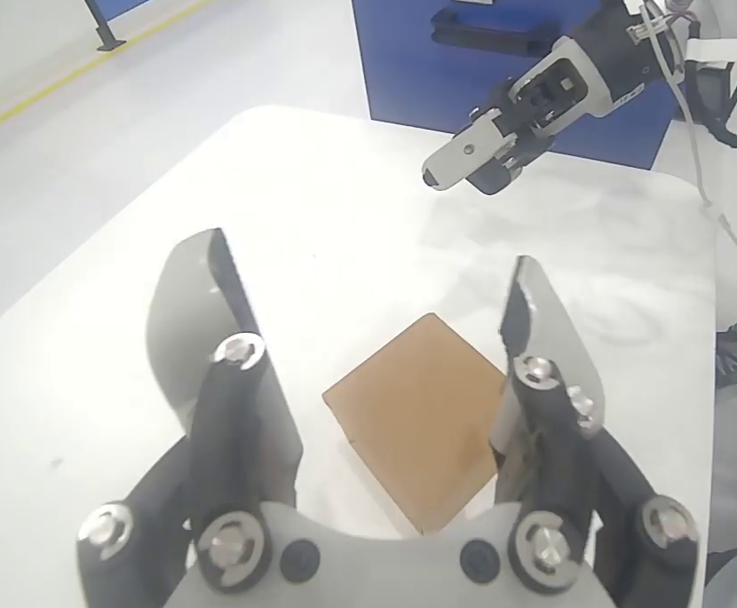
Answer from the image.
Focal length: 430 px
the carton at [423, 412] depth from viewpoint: 225 millimeters
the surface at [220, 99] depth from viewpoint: 2047 millimeters
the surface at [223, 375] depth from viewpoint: 93 millimeters
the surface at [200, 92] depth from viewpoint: 2123 millimeters
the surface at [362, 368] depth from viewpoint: 243 millimeters
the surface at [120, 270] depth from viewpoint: 441 millimeters
